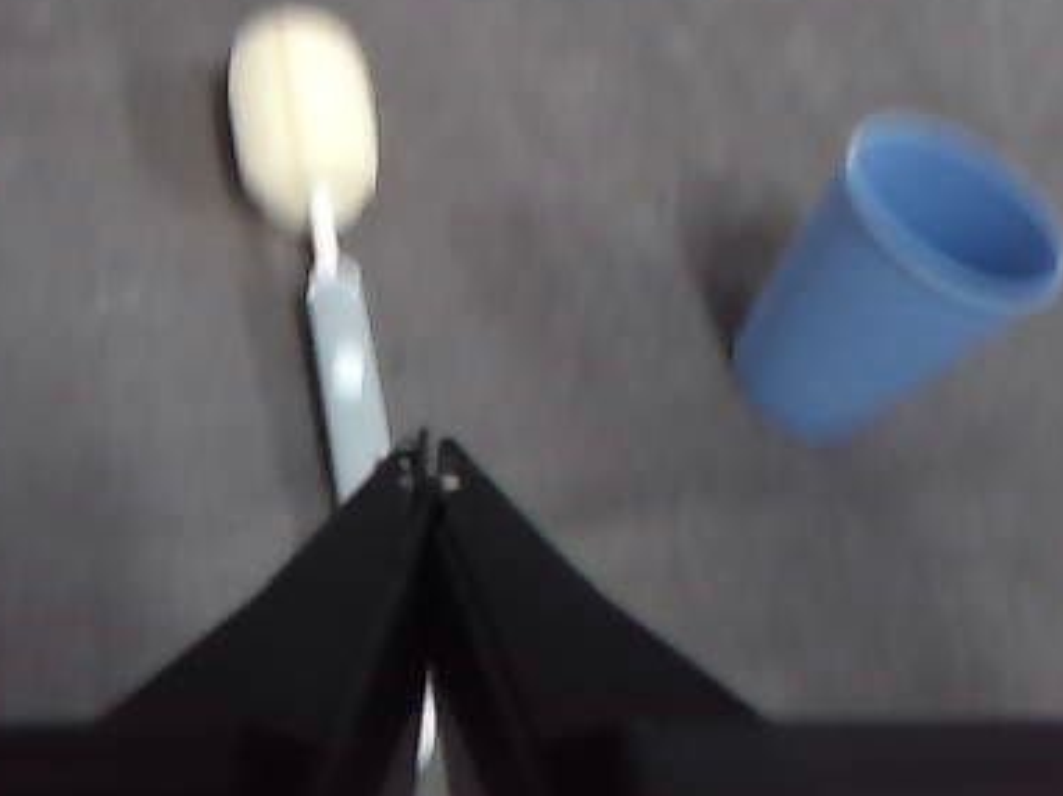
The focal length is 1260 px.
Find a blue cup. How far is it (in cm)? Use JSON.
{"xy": [916, 265], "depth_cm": 40.5}
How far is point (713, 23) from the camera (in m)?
0.685
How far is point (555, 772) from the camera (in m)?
0.070
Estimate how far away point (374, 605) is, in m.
0.096
